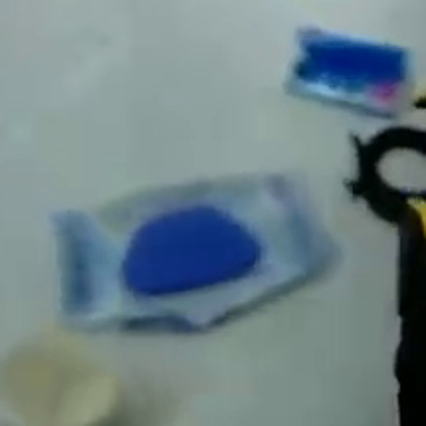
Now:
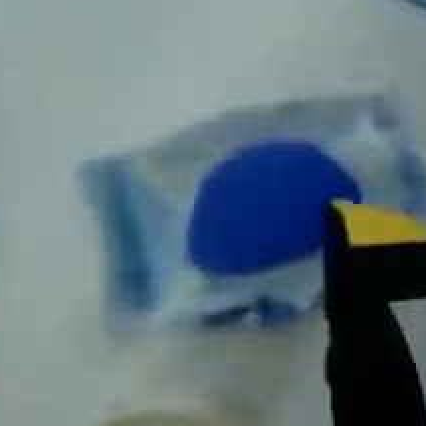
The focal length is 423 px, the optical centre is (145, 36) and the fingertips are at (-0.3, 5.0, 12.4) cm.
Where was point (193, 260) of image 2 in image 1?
[122, 283]
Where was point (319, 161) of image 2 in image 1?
[226, 220]
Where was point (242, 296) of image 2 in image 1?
[156, 311]
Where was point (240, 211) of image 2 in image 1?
[162, 252]
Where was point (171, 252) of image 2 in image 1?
[109, 277]
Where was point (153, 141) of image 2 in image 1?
[102, 204]
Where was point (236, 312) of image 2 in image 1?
[150, 321]
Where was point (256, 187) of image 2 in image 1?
[175, 236]
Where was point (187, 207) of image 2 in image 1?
[122, 249]
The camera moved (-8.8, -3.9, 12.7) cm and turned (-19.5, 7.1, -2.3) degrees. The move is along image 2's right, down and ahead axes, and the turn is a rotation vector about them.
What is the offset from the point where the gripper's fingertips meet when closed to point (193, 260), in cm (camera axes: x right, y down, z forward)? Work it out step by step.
Same point in image 1: (122, 283)
Lens distortion: too large to triangulate
Depth ≈ 20.6 cm
Right of the camera ≈ 2.6 cm
Down from the camera ≈ 12.2 cm
From the fingertips = (right, down, depth) - fingertips = (2.6, 12.2, 20.6) - (-0.3, 5.0, 12.4) = (2.9, 7.2, 8.2) cm
Would the fingertips close on that exact spot? no
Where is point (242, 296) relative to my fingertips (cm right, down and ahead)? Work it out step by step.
Same point in image 1: (156, 311)
Lens distortion: noticeable, but triangulation still works here
Without the rotation = (156, 311) rotated by (19.5, -7.1, 2.3) degrees = (98, 138)
Disparity in y = 138 - 296 = -158 px
Pixels from centre = 138 - 36 = 102 px
Depth = (focal length · move down - pixels from centre · move ahead) / disparity = (423 · (-3.9) - 102 · 12.7) / (-158) = (-1649.7 - 1295.4) / (-158) = -2945.1 / (-158) = 18.6 cm
Right of the camera ≈ 5.1 cm
Down from the camera ≈ 13.5 cm
From the fingertips = (right, down, depth) - fingertips = (5.1, 13.5, 18.6) - (-0.3, 5.0, 12.4) = (5.4, 8.5, 6.2) cm
Would the fingertips close on that exact spot? no
